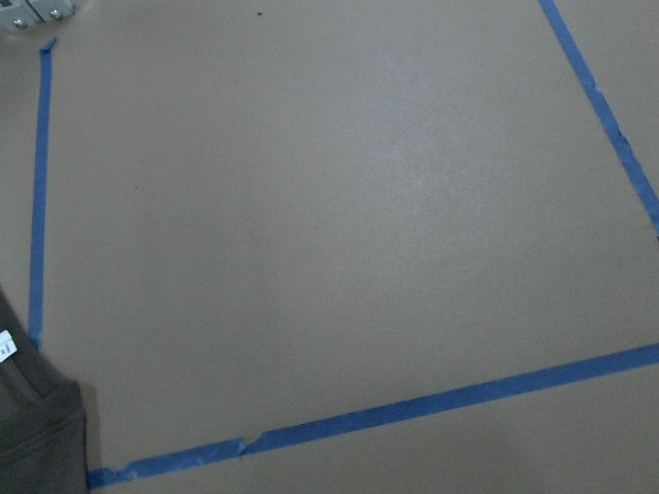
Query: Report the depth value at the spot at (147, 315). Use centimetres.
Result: 30.5 centimetres.
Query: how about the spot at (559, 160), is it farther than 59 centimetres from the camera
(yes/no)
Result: No.
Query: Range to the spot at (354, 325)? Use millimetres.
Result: 286 millimetres.
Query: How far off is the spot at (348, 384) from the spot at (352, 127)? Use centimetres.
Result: 17.8 centimetres.
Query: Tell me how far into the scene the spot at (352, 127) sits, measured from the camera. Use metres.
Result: 0.340 metres.
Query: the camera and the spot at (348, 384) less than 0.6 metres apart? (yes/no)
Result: Yes.
